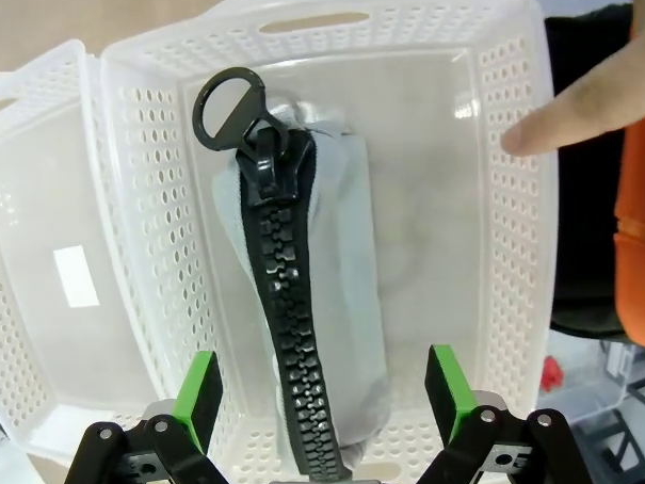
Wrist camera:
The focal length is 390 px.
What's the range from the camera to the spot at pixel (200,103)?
7 inches
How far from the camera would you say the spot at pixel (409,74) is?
9 inches
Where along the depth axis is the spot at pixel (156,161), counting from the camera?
8 inches
